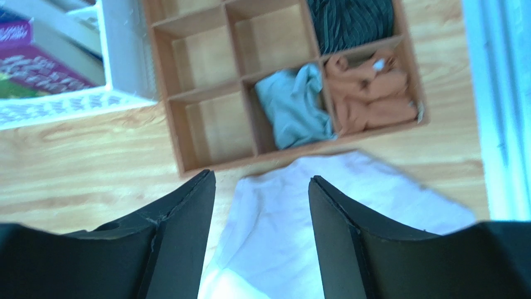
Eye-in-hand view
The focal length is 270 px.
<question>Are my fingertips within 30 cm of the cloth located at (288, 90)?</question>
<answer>Yes.</answer>
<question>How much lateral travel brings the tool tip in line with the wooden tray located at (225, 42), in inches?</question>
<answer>Left 1.8 in.</answer>
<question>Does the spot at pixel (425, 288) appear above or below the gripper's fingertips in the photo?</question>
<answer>Below.</answer>
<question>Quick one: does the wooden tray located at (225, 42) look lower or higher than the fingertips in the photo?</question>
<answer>Higher.</answer>
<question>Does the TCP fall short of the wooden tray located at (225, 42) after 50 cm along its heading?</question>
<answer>No.</answer>
